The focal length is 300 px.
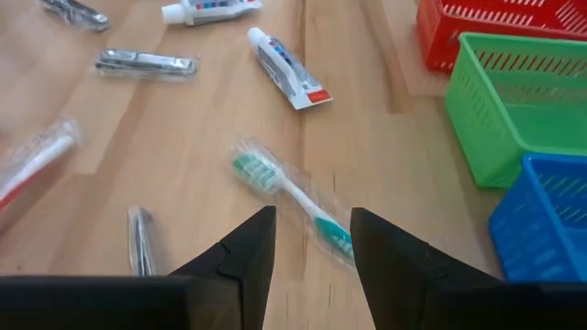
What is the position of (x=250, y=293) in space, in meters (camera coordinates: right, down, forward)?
(-0.009, 0.029, 0.067)

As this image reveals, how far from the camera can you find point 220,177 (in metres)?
0.200

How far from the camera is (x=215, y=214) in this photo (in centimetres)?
18.4

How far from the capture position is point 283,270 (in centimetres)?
16.8

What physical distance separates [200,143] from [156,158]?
31 millimetres

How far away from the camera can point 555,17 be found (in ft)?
0.999

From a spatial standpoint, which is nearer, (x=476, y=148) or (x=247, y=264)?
(x=247, y=264)

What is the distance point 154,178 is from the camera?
19.5 cm

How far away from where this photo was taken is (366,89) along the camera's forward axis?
0.859 ft

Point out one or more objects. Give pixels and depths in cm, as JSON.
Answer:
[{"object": "wrapped green toothbrush", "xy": [292, 194], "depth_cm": 19.2}]

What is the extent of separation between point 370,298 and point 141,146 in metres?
0.186

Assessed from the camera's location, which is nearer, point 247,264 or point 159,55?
point 247,264

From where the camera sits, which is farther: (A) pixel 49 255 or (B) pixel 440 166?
(B) pixel 440 166

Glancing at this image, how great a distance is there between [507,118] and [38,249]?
0.275 meters

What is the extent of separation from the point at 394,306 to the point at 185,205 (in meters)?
0.146

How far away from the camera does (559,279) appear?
0.131 metres

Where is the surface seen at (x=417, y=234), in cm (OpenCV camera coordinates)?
(8.0, 4.2, 18.7)

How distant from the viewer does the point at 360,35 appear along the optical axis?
0.311 metres
